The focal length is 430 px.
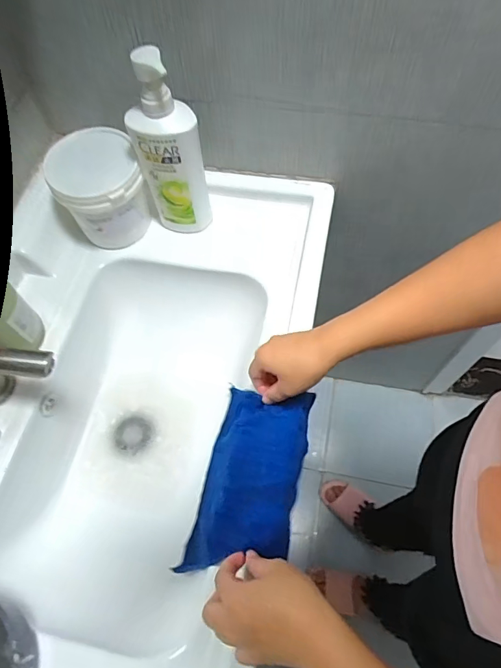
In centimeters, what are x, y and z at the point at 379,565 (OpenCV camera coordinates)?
(32.6, 58.7, 108.3)

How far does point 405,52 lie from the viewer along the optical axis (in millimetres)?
469

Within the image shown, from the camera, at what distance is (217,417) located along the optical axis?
2.200ft

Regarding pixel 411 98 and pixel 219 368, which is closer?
pixel 411 98

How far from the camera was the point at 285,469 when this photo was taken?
0.469 m

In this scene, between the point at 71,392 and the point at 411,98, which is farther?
the point at 71,392

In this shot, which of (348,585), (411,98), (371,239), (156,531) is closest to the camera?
(411,98)

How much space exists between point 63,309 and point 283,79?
0.432 m

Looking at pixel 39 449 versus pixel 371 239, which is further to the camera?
pixel 371 239

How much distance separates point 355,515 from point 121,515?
2.447ft

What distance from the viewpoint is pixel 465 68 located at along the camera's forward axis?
479 mm

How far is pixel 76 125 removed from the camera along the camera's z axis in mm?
644

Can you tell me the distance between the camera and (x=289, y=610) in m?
0.334

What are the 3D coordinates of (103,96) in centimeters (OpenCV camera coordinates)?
(-20.7, -33.3, 60.1)

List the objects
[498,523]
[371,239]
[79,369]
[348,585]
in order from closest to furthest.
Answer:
1. [498,523]
2. [79,369]
3. [371,239]
4. [348,585]

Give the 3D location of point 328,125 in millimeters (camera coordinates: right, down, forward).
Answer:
(105, -280, 574)

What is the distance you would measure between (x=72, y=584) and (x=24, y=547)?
0.075m

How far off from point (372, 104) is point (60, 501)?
65.7cm

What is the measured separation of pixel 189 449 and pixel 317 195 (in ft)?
1.436

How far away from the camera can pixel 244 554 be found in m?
0.419

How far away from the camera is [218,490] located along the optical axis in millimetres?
515

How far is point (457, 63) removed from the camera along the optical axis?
1.561 ft

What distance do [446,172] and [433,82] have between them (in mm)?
137
